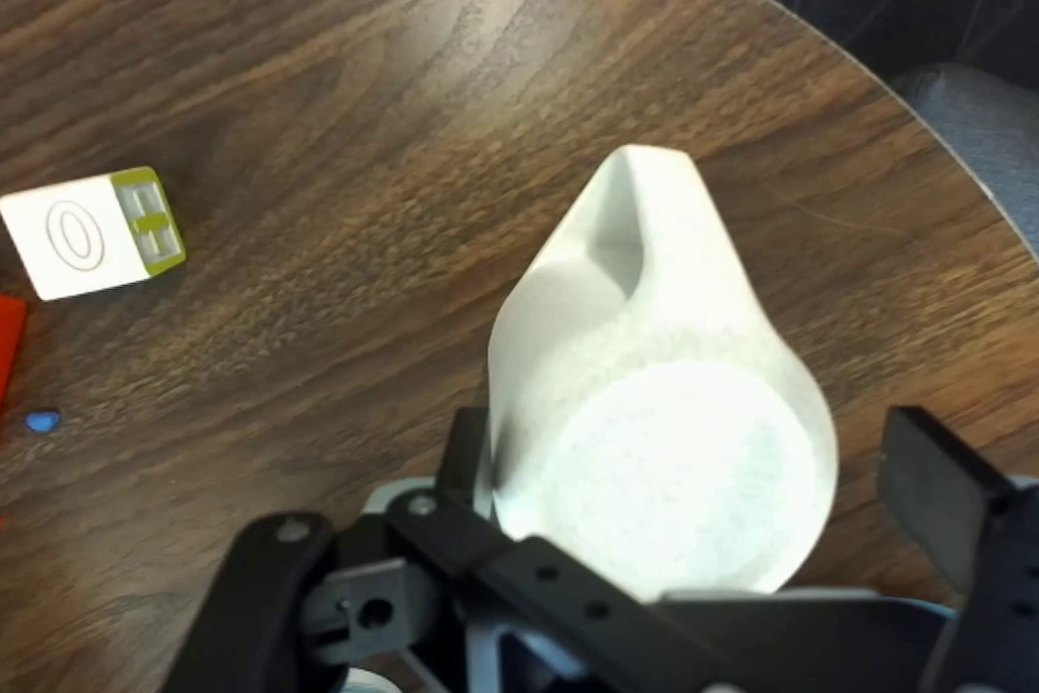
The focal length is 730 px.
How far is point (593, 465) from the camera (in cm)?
14.0
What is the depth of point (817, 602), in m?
0.097
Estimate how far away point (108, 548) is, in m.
0.265
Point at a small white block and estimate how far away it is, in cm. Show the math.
Location: (91, 234)
Edges: (80, 179), (103, 289)
Size in the image = sqrt((103 - 80)**2 + (289 - 179)**2) = 112 px
Actual size ~ 3.1 cm
Depth = focal length * actual size / size in the image = 730 * 3.1 / 112 = 20.2 cm
